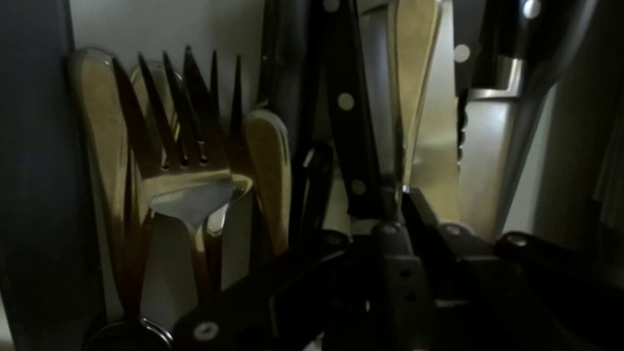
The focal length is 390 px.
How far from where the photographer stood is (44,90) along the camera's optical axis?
0.178m

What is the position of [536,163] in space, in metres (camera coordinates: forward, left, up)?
(0.192, -0.113, 0.006)

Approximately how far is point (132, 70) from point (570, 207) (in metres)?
0.228

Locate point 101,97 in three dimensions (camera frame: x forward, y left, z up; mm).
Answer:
(184, 97, 36)

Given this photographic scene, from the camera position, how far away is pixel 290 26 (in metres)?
0.162

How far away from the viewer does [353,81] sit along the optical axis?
0.551ft

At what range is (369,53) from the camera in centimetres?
16.5

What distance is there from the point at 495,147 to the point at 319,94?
86mm

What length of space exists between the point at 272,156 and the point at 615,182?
0.146 meters

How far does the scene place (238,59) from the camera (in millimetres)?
178

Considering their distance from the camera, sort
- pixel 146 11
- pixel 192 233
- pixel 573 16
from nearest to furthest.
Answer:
pixel 573 16, pixel 146 11, pixel 192 233

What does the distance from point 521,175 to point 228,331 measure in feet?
0.557

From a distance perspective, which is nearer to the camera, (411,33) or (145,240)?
(411,33)

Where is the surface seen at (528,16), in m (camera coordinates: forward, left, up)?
(0.149, -0.084, 0.062)

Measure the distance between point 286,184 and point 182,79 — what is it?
0.068 m

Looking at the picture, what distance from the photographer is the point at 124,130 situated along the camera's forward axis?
0.189 metres

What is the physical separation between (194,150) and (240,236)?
53 millimetres

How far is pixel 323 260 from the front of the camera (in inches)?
4.32

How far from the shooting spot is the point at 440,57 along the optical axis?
0.160 metres

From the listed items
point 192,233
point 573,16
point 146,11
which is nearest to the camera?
point 573,16

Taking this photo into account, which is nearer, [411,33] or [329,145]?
[411,33]

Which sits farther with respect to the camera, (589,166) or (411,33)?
(589,166)

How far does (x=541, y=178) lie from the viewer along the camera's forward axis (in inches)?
7.69
